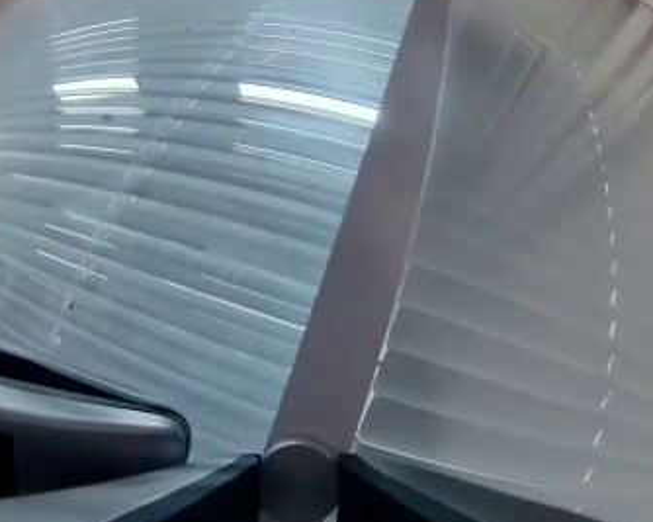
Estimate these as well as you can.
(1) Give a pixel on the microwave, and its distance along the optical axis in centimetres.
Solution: microwave not visible
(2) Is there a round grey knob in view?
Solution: yes
